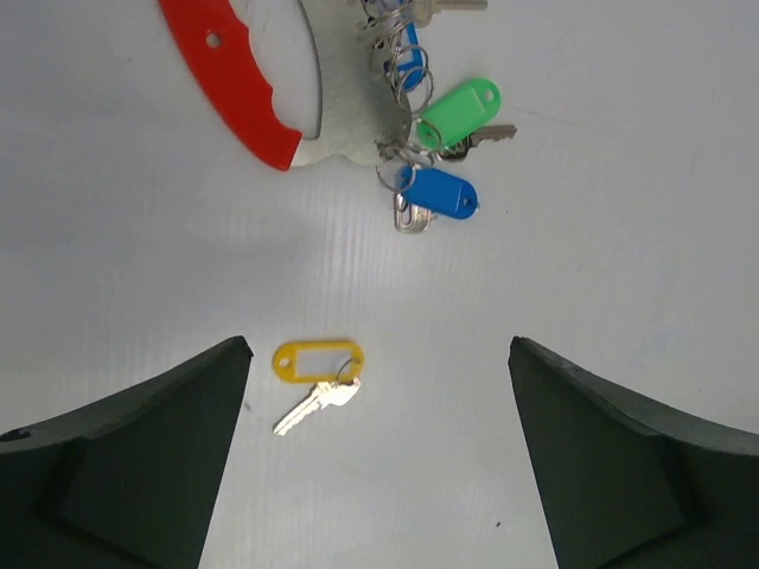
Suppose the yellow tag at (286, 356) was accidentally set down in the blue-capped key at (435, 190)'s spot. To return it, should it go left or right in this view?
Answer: left
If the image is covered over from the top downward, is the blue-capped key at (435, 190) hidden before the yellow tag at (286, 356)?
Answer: yes
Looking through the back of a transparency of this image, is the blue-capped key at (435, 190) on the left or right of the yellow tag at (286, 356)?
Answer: left
